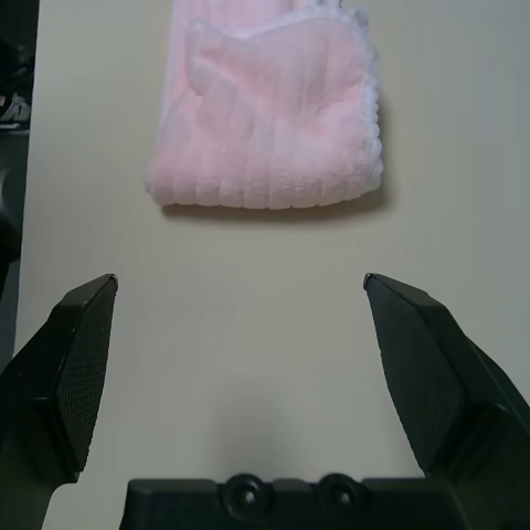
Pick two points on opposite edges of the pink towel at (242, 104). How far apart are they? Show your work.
Physical span ≈ 13.3 cm
Endpoints: (162, 104), (377, 104)
Span in the image = 377 − 162 = 215 px
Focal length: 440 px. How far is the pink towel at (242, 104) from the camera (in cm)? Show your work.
Distance = focal length × physical span / span in the image = 440 × 13.3 / 215 = 27.2 cm
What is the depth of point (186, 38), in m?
0.301
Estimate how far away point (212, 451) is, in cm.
20.0
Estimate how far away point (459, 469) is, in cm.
8.1
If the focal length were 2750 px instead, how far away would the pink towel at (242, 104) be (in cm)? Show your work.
Distance = focal length × physical span / span in the image = 2750 × 13.3 / 215 = 170.1 cm
